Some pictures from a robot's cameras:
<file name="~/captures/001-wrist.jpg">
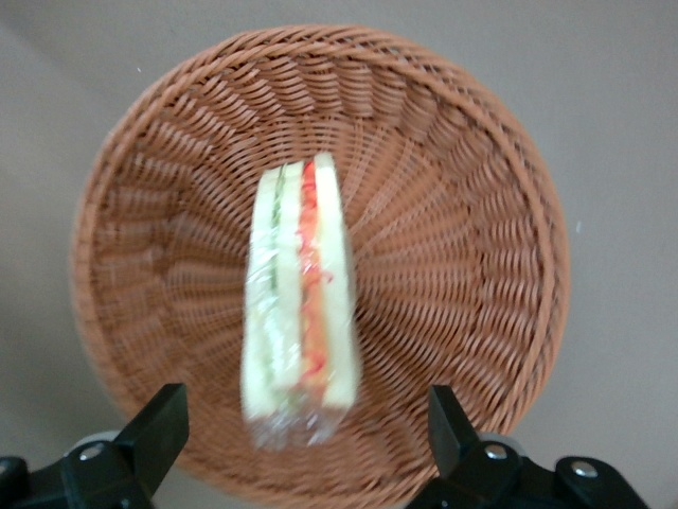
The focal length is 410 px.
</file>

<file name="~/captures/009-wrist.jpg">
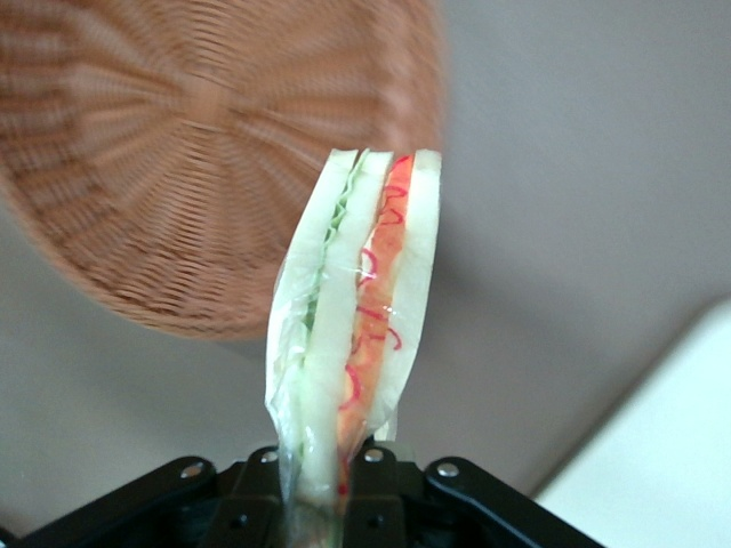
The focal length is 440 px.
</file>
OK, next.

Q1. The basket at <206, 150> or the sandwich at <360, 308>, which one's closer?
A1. sandwich

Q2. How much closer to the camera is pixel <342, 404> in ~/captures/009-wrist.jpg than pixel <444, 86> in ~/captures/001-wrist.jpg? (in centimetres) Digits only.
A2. 9.4

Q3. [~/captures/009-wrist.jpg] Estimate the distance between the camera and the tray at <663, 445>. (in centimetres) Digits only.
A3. 31.0

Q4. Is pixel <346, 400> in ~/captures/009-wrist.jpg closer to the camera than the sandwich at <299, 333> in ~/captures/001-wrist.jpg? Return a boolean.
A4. True

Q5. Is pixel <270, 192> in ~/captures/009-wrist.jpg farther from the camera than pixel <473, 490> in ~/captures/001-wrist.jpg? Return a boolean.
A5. True

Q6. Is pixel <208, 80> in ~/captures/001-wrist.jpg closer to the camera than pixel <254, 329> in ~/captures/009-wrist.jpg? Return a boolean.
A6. True

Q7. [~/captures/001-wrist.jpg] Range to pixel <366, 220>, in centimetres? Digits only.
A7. 27.3

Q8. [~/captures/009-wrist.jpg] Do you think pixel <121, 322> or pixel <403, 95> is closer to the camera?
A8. pixel <403, 95>

